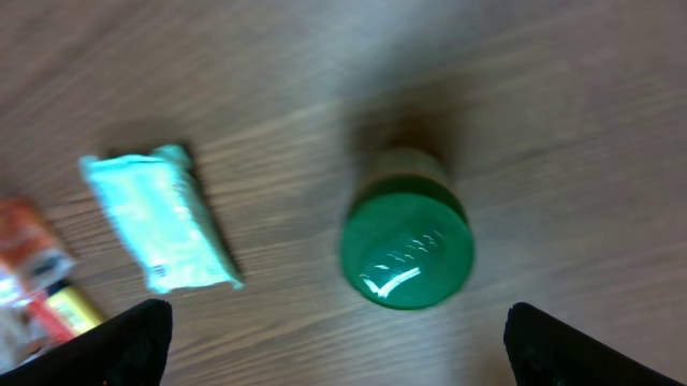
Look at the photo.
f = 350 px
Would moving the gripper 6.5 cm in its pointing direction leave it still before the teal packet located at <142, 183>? yes
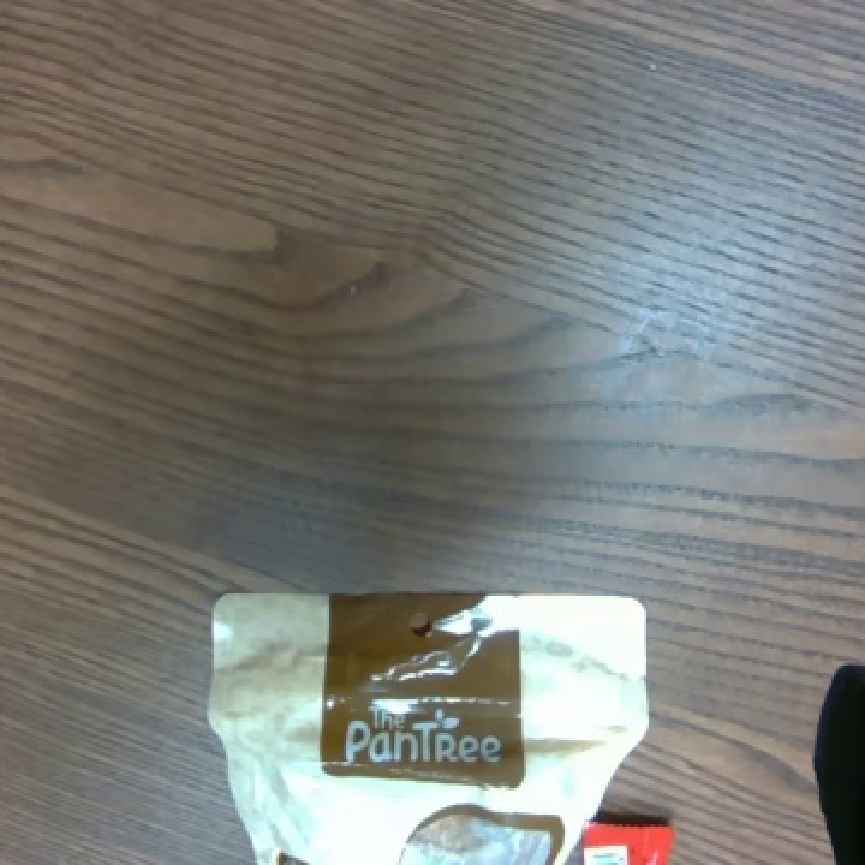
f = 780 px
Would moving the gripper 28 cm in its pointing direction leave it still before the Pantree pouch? no
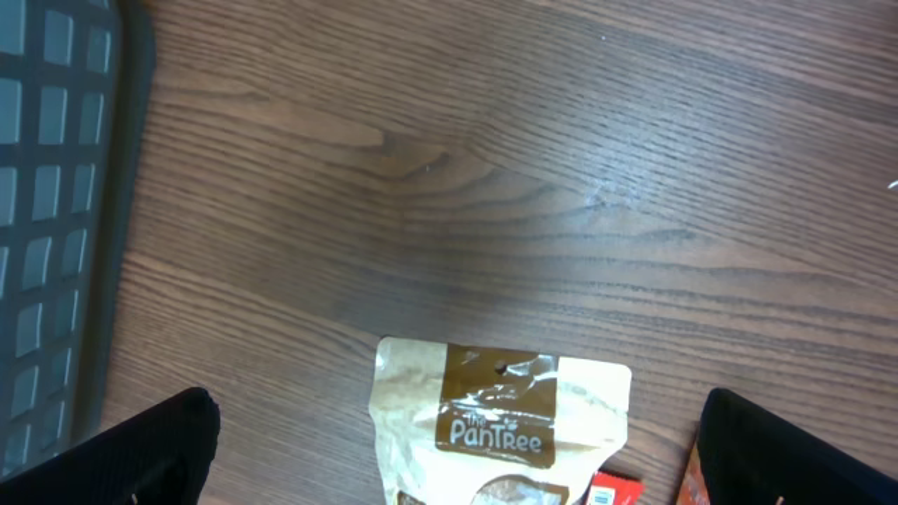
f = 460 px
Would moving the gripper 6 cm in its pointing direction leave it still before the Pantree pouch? yes
